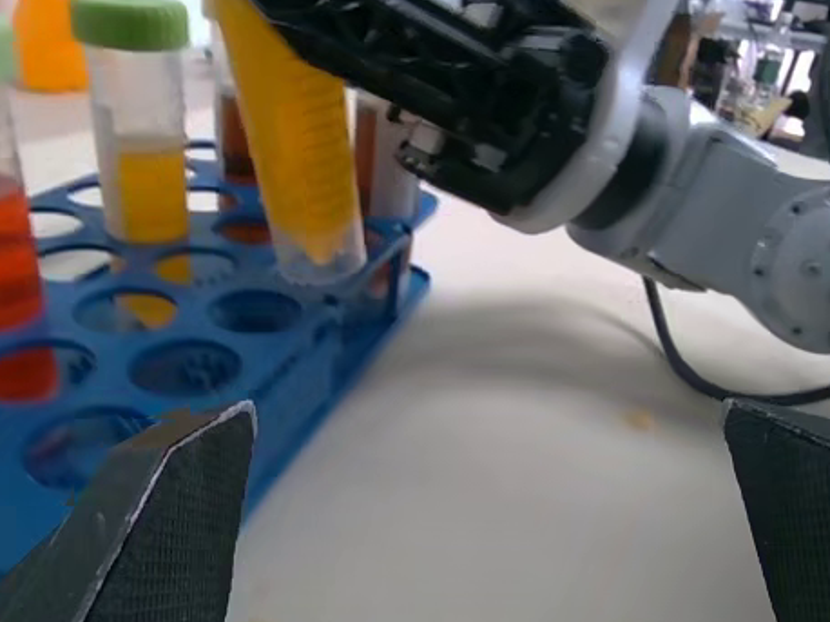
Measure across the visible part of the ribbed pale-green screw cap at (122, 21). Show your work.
True size ≈ 3.3 cm
Edge pixels: (71, 21), (187, 21)
Size in pixels = 187 - 71 = 116 px
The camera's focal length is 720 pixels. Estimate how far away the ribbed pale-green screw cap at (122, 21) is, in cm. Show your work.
Distance from the camera = focal length · true size / size in pixels = 720 · 3.3 / 116 = 20.5 cm
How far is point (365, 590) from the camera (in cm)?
18.1
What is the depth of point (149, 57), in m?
0.210
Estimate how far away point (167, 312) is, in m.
0.213
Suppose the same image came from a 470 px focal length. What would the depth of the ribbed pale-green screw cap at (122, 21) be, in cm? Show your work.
Distance from the camera = focal length · true size / size in pixels = 470 · 3.3 / 116 = 13.4 cm
